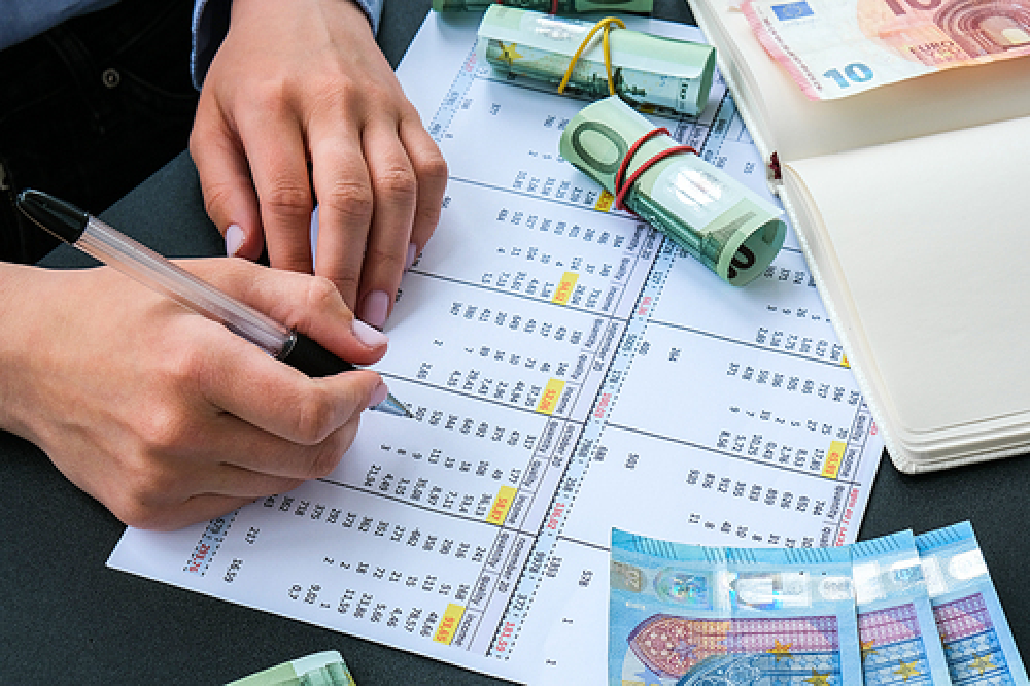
(1) Find the distance between the black ballpoint pen near (184, 289) and point (450, 279). (in cm)
Solution: 9.8 centimeters
(2) Which is closer to where the photo was taken from, the red rubber band or the black ballpoint pen near (184, 289)?
Solution: The black ballpoint pen
(3) distance from camera to the roll of money near (590, 73) in cm?
Solution: 48.0 centimeters
(4) Could you figure out which of point (629, 258) and point (50, 101) is farther away?
Solution: Point (50, 101)
(5) What depth does the camera see point (450, 279) at in cm?
Solution: 45.2 centimeters
(6) Say the depth of point (993, 386). (in cm)
Solution: 39.9 centimeters
